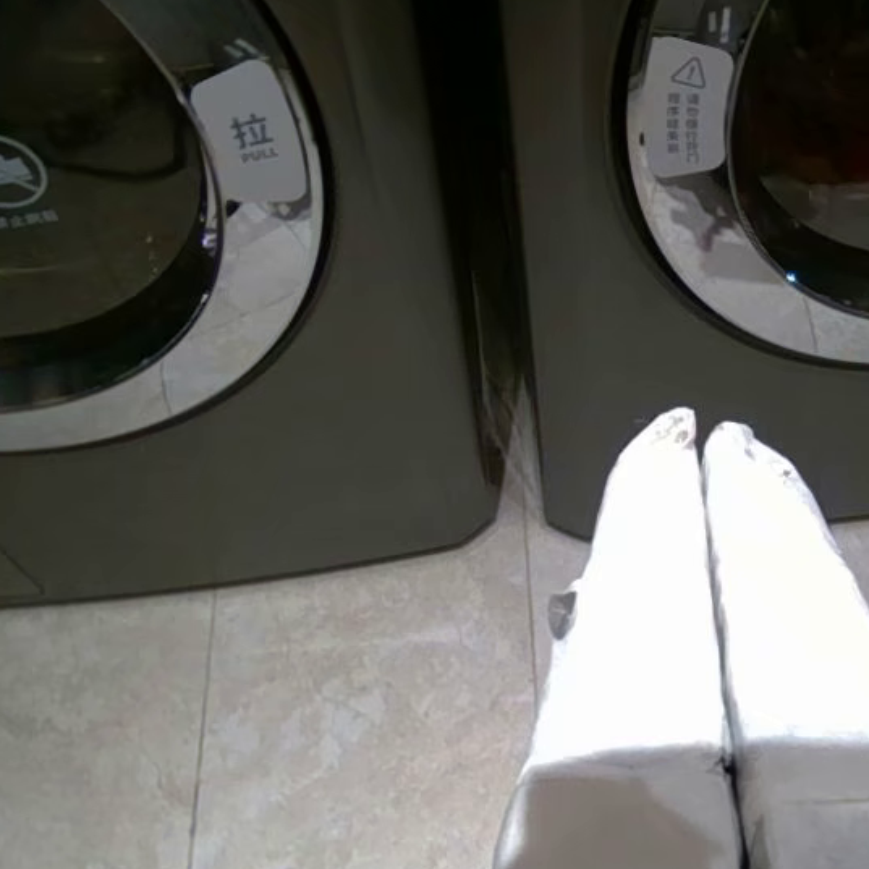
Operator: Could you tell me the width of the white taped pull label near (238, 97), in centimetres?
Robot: around 5.5 centimetres
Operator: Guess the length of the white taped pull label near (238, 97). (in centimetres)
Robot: around 8.8 centimetres
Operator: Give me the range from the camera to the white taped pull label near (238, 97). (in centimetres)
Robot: around 62.8 centimetres
